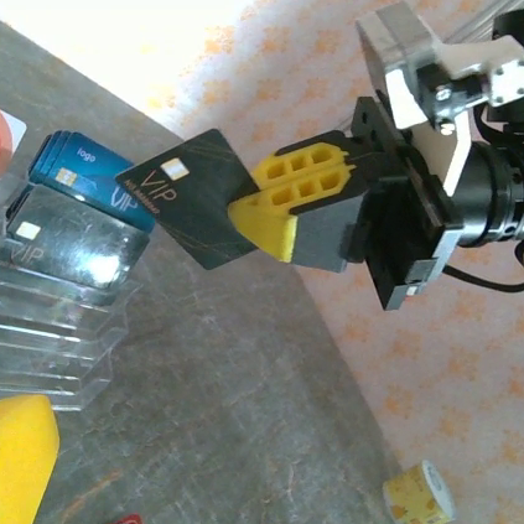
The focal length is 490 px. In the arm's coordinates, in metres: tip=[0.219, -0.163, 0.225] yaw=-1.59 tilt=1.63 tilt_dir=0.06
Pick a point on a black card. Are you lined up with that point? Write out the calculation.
Black card: pixel (182, 198)
Going straight down, the gripper lands: left of the image
Offset right in the image ~ -0.036 m (measured in the arm's xy plane; from this camera angle, the point appears right of the landing spot)
Offset up in the image ~ 0.149 m
Image right, in the arm's axes = (cos(yaw), sin(yaw)) = (cos(-1.59), sin(-1.59)) = (-0.019, -1.000)
Image up, in the arm's axes = (-sin(yaw), cos(yaw)) = (1.000, -0.019)
Move = offset right * image right + offset up * image up = -0.036 * (-0.019, -1.000) + 0.149 * (1.000, -0.019) = (0.150, 0.033) m
New position = tip + move = (0.219, -0.163) + (0.150, 0.033) = (0.369, -0.130) m
Distance to move = sqrt(0.150**2 + 0.033**2) = 0.154 m
Lined up (within 0.02 m)? 0.154 >= 0.02, so no
